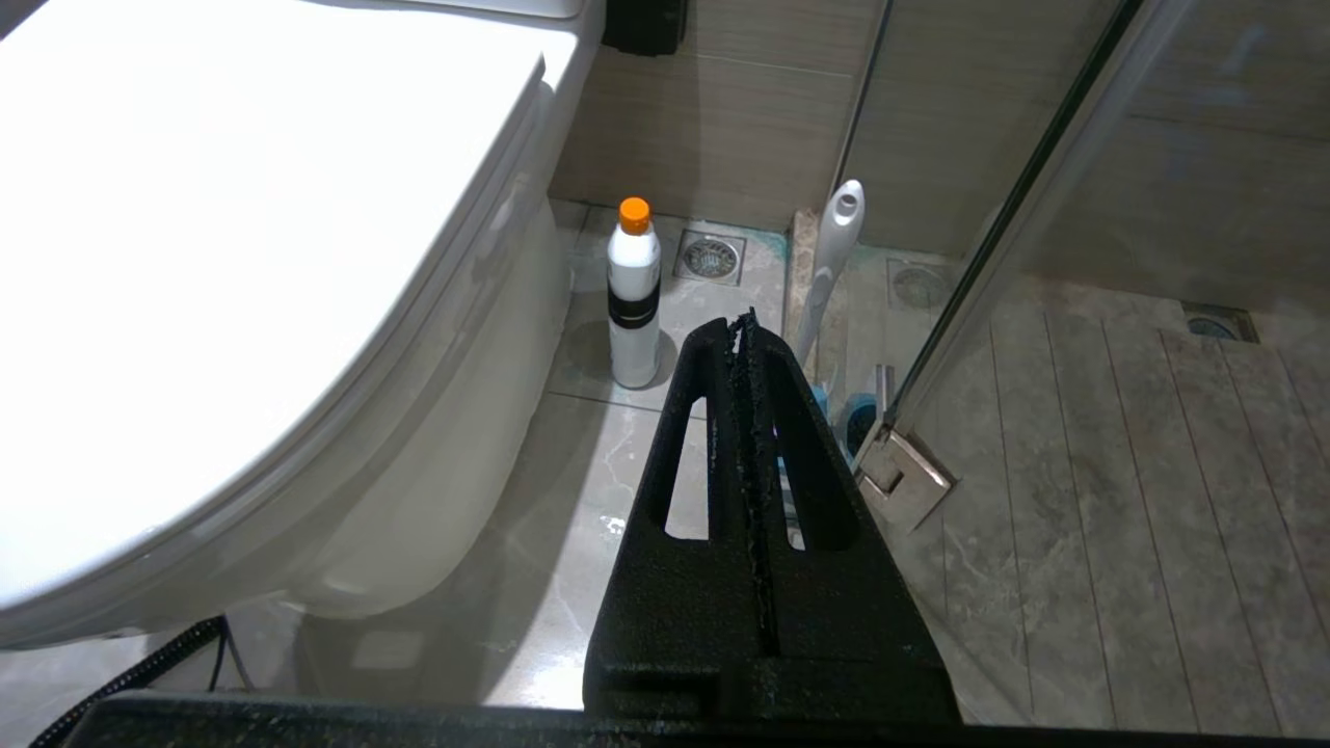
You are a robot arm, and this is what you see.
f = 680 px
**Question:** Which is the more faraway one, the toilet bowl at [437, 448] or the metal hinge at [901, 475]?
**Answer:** That would be the toilet bowl.

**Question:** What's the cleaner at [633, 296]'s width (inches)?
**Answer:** Close to 2.3 inches.

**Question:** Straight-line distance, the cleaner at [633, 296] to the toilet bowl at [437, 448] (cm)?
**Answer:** approx 25.9 centimeters

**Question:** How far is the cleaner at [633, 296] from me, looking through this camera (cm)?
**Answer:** Its depth is about 74.4 centimeters.

